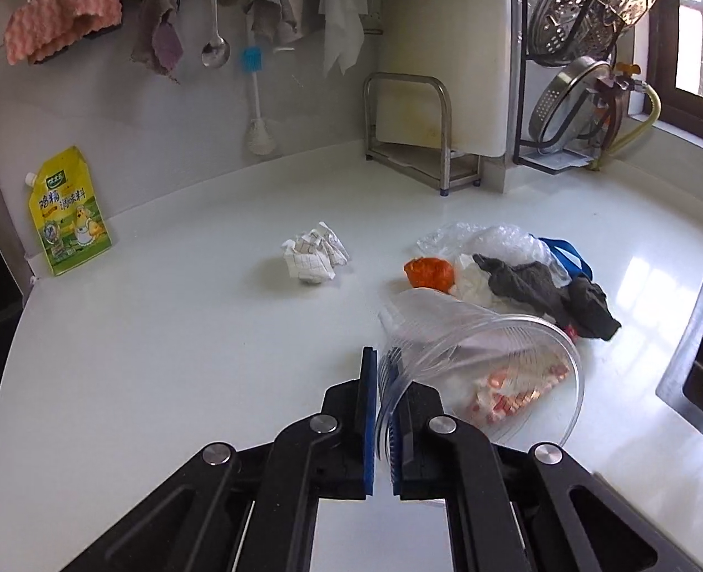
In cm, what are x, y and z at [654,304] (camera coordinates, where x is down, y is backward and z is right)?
(2.5, -25.2, 31.5)

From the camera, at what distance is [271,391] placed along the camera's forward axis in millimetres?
237

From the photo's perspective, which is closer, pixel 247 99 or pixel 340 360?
pixel 340 360

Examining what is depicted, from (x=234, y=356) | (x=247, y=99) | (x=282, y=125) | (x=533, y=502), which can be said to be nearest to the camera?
(x=533, y=502)

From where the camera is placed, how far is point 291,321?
11.57 inches

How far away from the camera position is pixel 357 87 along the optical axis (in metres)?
0.53

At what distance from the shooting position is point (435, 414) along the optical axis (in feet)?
0.28

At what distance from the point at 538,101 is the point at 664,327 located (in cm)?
32.9

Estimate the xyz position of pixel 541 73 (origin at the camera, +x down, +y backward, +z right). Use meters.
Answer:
(-0.299, -0.356, 0.263)

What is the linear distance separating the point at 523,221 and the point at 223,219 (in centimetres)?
41.6

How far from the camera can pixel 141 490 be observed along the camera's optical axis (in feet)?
0.56

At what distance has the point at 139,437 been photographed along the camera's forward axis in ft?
0.67

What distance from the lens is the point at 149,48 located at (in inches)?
11.30

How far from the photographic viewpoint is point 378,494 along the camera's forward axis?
17.2 cm

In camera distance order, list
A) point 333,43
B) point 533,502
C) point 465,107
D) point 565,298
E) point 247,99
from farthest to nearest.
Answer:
point 247,99 → point 333,43 → point 465,107 → point 565,298 → point 533,502

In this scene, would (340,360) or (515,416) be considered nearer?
(515,416)

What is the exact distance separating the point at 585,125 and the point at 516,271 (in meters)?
0.37

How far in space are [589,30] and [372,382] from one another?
1.811 ft

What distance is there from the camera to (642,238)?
346 mm

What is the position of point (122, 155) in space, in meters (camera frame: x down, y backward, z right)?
(-0.192, -0.411, -0.358)

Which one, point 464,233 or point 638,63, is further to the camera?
point 638,63

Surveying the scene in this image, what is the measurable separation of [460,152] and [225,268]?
342 millimetres

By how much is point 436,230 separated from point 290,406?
251 millimetres
